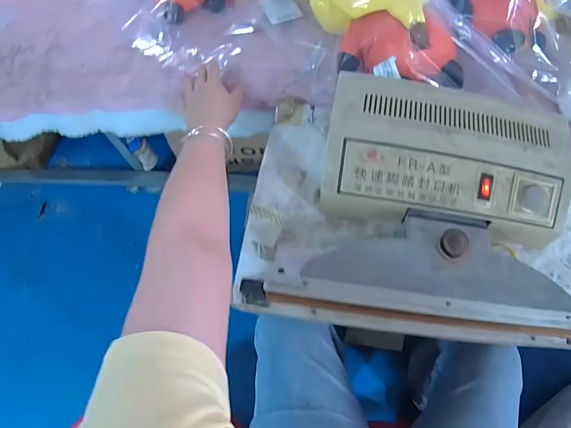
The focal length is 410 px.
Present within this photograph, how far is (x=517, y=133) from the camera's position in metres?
0.429

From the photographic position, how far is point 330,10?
1.820ft

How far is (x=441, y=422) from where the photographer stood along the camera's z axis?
1.818ft

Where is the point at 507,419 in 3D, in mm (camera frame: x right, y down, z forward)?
(350, 325, 525)

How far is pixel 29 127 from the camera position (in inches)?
28.15

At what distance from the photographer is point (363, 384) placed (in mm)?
1037

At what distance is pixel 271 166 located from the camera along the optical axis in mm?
546

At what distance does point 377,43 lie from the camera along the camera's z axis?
1.693 feet

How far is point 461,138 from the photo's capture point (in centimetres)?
43.3

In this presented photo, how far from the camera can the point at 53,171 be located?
4.575 feet
